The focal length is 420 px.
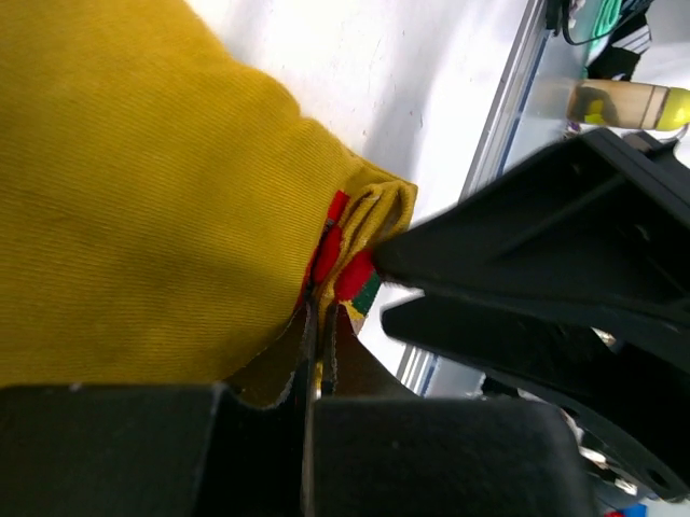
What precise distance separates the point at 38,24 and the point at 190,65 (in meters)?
0.03

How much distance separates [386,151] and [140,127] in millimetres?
123

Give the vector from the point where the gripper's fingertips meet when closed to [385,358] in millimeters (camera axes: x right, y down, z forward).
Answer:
(32, 43, 117)

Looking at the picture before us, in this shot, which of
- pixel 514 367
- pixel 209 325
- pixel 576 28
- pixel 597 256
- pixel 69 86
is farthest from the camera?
pixel 576 28

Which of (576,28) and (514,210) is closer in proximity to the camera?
(514,210)

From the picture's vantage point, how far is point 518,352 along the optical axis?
6.38 inches

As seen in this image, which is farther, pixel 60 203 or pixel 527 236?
pixel 527 236

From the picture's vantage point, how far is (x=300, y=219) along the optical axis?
11.8 centimetres

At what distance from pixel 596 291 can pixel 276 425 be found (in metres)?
0.10

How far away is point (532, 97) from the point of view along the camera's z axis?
0.41m

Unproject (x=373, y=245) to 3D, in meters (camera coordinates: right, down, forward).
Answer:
(0.011, -0.006, 0.148)

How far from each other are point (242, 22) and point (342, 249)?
0.229 ft

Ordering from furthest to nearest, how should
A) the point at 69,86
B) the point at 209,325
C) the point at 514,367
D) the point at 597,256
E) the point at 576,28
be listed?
the point at 576,28
the point at 514,367
the point at 597,256
the point at 209,325
the point at 69,86

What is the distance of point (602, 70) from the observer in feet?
2.37

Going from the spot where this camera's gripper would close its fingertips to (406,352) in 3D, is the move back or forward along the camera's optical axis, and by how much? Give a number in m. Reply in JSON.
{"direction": "forward", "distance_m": 0.155}

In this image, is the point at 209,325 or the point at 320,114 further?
the point at 320,114

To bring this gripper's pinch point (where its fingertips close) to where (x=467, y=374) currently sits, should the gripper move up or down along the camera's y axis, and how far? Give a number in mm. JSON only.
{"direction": "down", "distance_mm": 133}

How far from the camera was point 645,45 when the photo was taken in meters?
0.68

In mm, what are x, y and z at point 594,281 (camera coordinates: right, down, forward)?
(73, 6, 121)

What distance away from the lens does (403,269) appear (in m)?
0.14

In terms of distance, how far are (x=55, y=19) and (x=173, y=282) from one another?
51 mm

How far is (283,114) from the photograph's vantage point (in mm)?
105

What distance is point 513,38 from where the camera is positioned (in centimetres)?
31.2

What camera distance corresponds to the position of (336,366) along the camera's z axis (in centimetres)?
8.9

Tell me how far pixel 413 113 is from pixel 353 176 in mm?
80

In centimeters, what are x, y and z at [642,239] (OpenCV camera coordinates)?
(8.9, -0.6, 12.5)

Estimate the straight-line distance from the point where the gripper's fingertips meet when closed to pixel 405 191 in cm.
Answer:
5.1
